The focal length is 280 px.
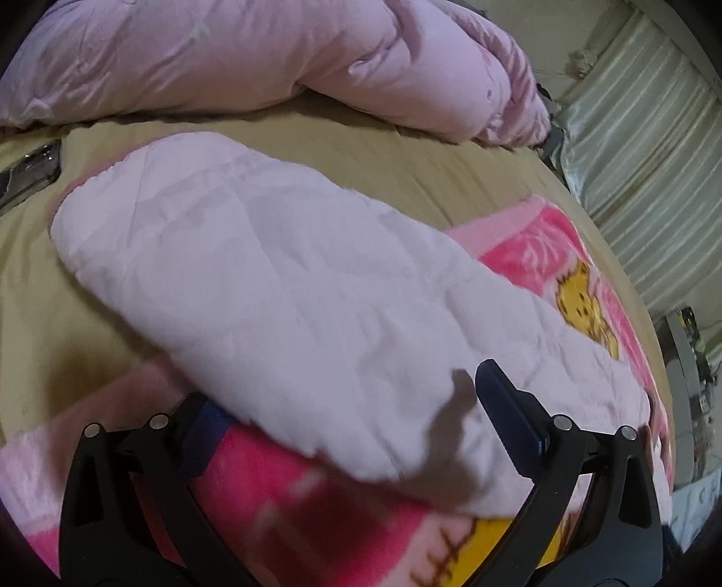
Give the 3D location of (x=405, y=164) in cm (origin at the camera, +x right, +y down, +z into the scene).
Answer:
(5.3, -14.5, 30.2)

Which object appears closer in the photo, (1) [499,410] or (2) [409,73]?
(1) [499,410]

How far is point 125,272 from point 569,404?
0.831 feet

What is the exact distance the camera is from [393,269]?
5.29 inches

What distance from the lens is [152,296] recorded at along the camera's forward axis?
77 mm

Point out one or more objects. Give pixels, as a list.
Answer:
- phone (31, 170)

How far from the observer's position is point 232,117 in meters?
0.23

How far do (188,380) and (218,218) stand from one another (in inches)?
2.62

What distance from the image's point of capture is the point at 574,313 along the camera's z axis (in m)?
0.29

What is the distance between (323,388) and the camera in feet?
0.29

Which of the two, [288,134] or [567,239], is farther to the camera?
[567,239]

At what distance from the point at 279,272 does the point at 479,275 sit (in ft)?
0.39

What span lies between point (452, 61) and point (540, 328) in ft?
1.11

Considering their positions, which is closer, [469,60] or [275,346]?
[275,346]

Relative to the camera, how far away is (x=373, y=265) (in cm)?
12.9

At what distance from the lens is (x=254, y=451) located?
85mm

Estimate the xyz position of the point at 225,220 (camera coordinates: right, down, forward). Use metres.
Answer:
(-0.056, -0.028, 0.104)

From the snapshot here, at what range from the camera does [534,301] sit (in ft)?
0.58
